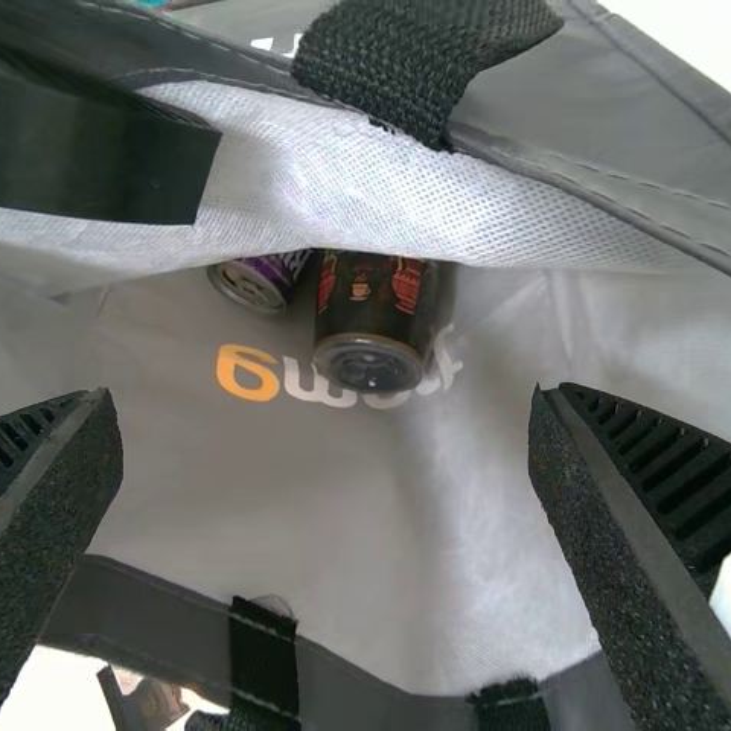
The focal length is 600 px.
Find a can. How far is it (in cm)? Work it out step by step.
Pixel: (375, 300)
Edges: (316, 318), (433, 329)
Size in pixels = sqrt((433 - 316)**2 + (329 - 318)**2) = 118 px
Real size ~ 6.3 cm
Depth = focal length * real size / size in pixels = 600 * 6.3 / 118 = 32.0 cm
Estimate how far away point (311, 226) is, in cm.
14.5
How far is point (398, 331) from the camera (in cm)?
30.7
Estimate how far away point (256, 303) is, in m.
0.360
